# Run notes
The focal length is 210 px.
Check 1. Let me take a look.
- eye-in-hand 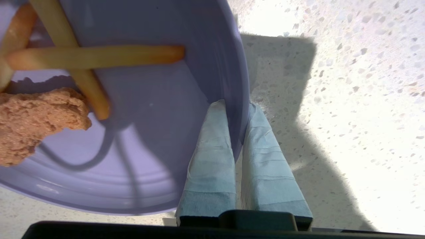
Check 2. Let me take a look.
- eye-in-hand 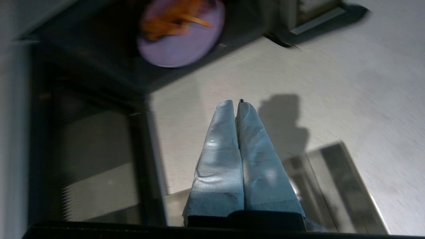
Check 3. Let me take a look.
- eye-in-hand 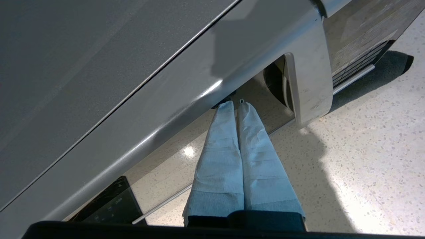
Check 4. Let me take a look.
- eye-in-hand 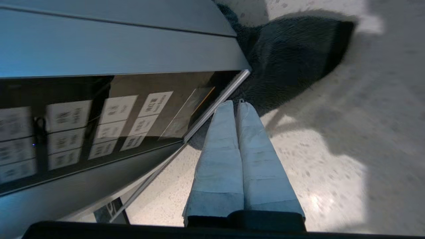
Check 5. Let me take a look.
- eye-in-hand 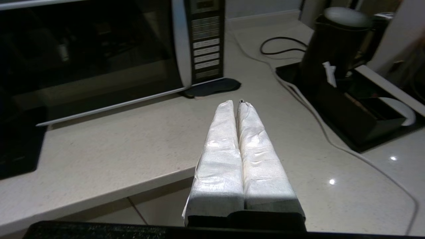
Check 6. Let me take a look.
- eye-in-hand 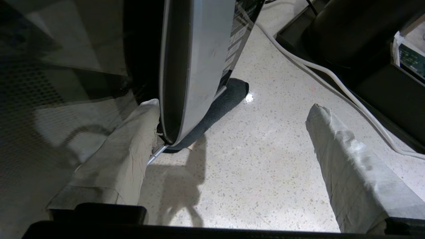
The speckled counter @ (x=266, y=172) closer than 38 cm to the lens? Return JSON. {"result": true}
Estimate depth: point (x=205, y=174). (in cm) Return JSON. {"result_cm": 27.9}
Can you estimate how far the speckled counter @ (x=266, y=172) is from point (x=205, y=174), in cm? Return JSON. {"result_cm": 8.6}
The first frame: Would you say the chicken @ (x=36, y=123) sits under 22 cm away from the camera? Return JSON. {"result": true}
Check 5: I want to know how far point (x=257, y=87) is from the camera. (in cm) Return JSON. {"result_cm": 63.7}
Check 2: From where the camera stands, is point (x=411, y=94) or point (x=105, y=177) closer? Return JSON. {"result": "point (x=411, y=94)"}
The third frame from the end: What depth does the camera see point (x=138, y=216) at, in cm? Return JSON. {"result_cm": 38.4}
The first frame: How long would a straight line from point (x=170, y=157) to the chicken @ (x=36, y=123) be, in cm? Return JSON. {"result_cm": 9.3}
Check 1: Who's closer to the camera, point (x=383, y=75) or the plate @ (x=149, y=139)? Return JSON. {"result": "point (x=383, y=75)"}
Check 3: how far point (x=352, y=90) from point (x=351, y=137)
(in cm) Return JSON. {"result_cm": 7.0}
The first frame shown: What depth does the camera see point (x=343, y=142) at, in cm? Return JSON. {"result_cm": 14.2}
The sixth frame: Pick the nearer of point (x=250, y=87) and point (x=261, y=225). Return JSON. {"result": "point (x=261, y=225)"}
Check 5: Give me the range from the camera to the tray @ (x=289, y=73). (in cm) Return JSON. {"result_cm": 67.2}
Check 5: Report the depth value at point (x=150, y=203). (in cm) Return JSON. {"result_cm": 47.3}
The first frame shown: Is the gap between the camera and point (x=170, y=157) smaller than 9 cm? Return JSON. {"result": false}
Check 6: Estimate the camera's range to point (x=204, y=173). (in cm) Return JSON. {"result_cm": 28.0}
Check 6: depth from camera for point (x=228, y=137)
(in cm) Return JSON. {"result_cm": 30.9}
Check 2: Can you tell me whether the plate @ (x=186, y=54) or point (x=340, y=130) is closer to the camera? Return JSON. {"result": "point (x=340, y=130)"}
